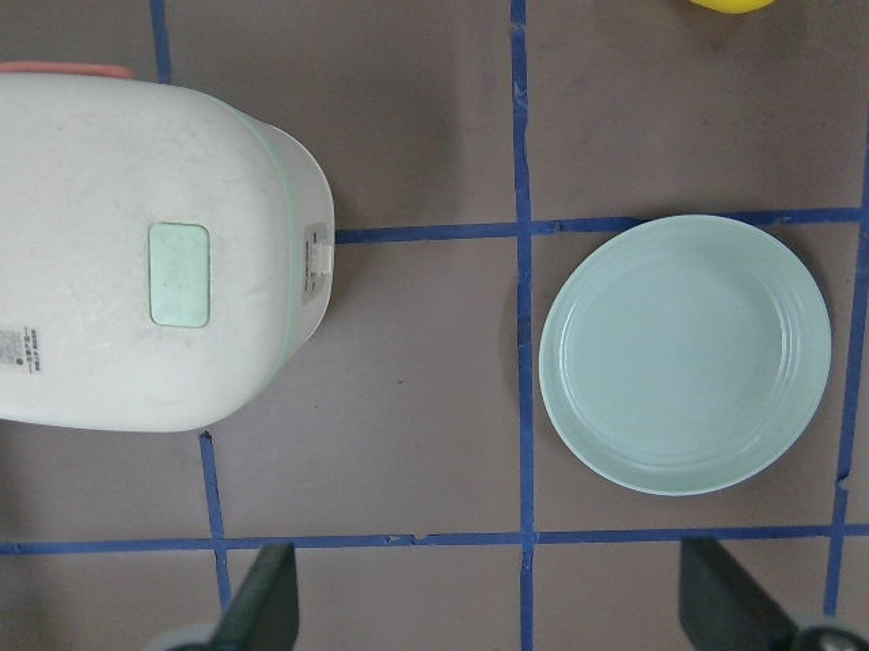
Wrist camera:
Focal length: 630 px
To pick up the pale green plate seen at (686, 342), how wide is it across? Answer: around 202 mm
